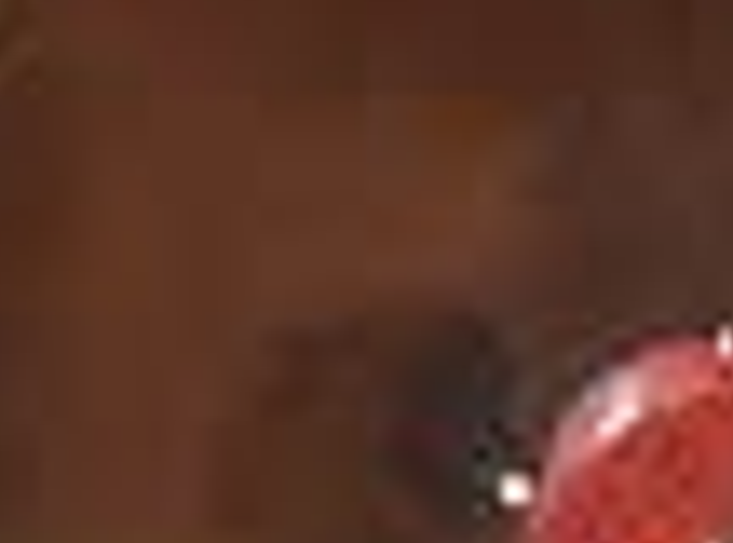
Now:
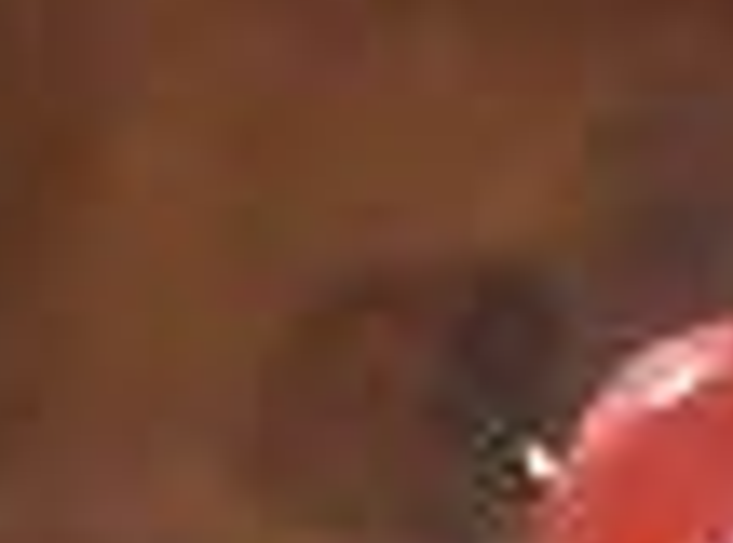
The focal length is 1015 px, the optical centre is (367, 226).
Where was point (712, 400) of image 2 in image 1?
[670, 417]
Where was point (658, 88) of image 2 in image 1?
[590, 137]
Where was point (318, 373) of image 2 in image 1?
[286, 423]
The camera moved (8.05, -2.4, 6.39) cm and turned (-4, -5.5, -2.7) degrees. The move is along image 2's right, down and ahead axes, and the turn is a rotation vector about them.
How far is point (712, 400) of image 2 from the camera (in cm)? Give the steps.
Match in image 1: (670, 417)
Lens distortion: too large to triangulate
Estimated depth ≈ 113.2 cm
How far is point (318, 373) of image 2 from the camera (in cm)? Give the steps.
Match in image 1: (286, 423)
Lens distortion: small
Corrected for the turn = (286, 423) rotated by (4, 5.5, 2.7) degrees = (377, 348)
Parallax in x = 377 - 318 = 59 px
Pixels from centre = 377 - 367 = 10 px
Depth = (focal length * move right - pixels from centre * move ahead) / parallax = (1015 * 8.05 - 10 * 6.39) / 59 = (8170.75 - 63.9) / 59 = 8106.85 / 59 = 137.4 cm
